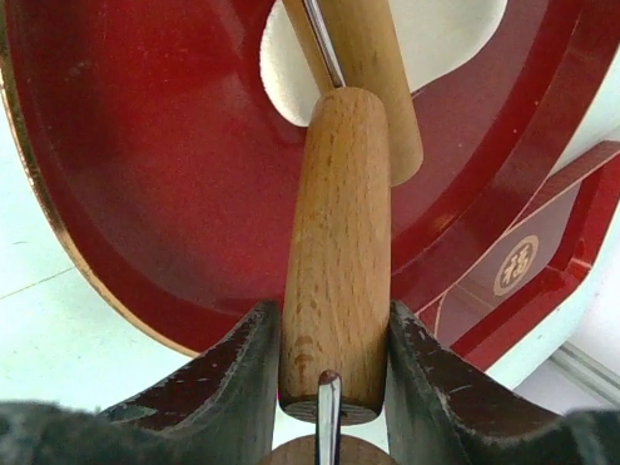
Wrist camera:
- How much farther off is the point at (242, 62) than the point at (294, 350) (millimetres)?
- 63 millimeters
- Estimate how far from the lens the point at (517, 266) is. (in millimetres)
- 425 millimeters
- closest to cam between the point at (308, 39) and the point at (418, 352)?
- The point at (418, 352)
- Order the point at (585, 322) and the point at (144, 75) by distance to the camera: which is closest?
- The point at (144, 75)
